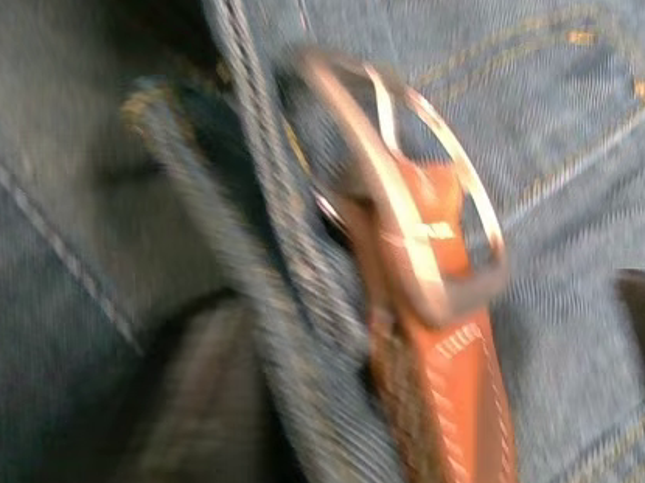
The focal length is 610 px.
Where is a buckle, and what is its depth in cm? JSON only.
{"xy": [440, 298], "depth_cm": 8.7}
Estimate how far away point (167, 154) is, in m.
0.086
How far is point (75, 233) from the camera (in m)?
0.093
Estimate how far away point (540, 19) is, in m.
0.175
